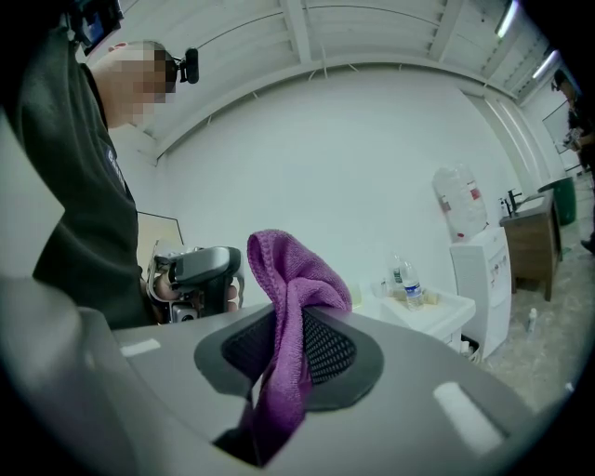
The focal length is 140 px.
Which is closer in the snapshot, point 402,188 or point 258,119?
point 402,188

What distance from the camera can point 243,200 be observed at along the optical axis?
3.259 feet

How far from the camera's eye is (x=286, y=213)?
36.24 inches

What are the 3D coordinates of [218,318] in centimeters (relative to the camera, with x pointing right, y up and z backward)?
(-4.7, -5.1, -7.2)

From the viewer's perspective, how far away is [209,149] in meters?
1.123

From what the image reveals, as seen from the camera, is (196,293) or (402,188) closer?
(196,293)

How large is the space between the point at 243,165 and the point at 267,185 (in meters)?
0.304

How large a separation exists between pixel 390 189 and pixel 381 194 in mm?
83

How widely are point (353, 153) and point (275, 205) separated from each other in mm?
664

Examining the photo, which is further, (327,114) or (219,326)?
(327,114)

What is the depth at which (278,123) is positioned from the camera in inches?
39.88

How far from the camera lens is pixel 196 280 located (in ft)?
0.444

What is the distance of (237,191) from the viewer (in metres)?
1.012

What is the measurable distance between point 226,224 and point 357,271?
38.36 inches

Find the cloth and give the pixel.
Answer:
(289, 288)

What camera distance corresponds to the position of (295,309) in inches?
3.40

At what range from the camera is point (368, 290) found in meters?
0.776

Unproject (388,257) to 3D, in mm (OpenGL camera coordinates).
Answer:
(565, -135, -772)
